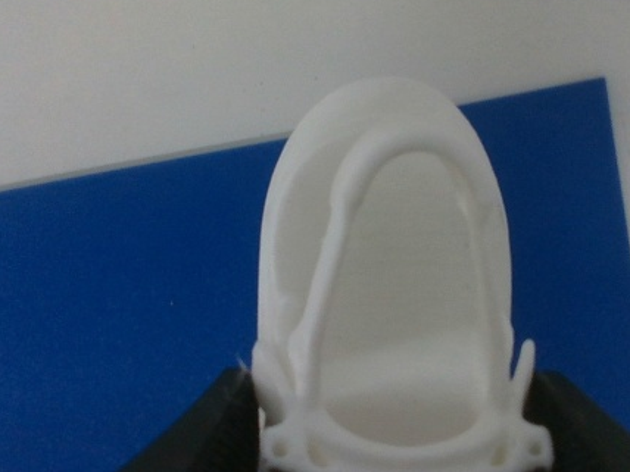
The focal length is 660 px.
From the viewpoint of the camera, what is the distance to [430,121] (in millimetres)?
172

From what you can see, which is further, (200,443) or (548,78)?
(548,78)

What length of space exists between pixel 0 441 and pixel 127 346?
0.046 m

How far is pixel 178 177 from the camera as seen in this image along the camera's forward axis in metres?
0.176

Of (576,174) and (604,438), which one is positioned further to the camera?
(576,174)

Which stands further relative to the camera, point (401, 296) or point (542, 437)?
point (401, 296)

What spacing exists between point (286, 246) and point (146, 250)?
0.041 metres

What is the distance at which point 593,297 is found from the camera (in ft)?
0.570

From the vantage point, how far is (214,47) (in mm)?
171

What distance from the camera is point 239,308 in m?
0.176

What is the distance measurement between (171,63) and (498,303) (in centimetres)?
10.4

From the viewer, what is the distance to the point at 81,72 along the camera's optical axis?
0.572ft

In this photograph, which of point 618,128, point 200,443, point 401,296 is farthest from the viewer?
point 618,128

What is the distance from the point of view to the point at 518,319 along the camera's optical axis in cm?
17.5

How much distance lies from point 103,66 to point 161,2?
0.072 feet

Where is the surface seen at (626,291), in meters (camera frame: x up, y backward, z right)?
(-0.015, -0.173, 0.083)

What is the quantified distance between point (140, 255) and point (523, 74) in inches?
4.38

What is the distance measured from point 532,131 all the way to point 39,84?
128 millimetres

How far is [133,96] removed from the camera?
6.84 inches

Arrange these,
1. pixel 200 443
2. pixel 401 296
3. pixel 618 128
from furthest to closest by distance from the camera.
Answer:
pixel 618 128 > pixel 401 296 > pixel 200 443

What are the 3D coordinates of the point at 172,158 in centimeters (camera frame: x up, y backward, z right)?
(2.0, -17.5, -3.7)

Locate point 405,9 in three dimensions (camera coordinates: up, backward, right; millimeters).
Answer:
(58, -171, 23)

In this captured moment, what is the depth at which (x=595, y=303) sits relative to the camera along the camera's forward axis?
174 mm
